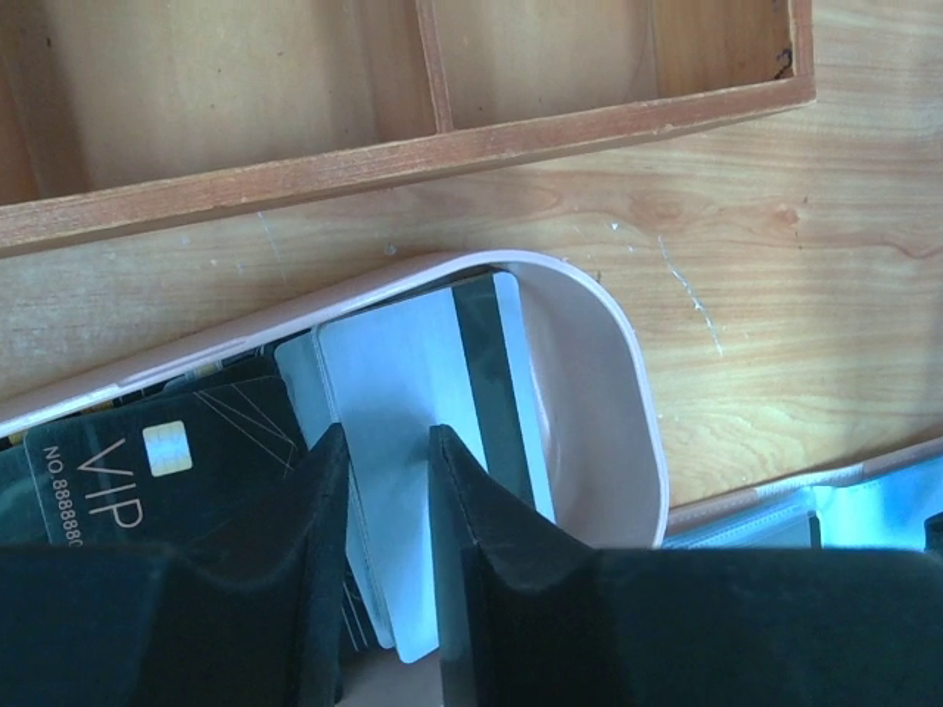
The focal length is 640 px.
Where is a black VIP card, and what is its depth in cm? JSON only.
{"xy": [151, 467], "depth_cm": 13.5}
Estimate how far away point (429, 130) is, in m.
0.127
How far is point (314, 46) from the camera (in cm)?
15.5
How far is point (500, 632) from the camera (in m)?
0.063
